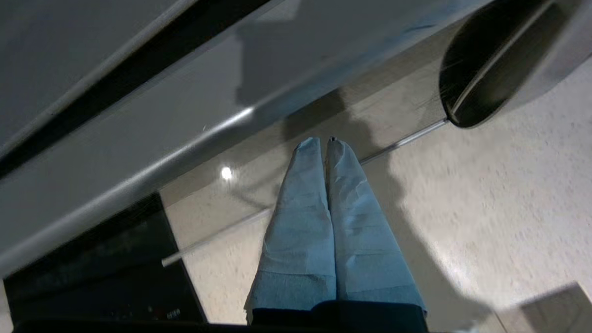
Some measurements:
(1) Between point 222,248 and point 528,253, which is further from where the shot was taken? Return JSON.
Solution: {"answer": "point 222,248"}
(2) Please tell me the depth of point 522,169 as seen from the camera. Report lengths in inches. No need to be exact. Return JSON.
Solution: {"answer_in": 13}
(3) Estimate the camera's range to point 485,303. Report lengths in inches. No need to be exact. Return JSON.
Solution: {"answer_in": 13}
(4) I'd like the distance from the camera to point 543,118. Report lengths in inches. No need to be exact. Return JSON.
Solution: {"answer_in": 12}
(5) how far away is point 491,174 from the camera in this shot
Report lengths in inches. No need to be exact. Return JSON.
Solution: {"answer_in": 13}
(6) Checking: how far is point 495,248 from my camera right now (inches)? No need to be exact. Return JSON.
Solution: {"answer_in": 13}
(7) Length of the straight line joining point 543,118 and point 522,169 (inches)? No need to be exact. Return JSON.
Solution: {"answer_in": 2}
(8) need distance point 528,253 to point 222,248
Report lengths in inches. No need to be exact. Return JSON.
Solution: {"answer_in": 13}
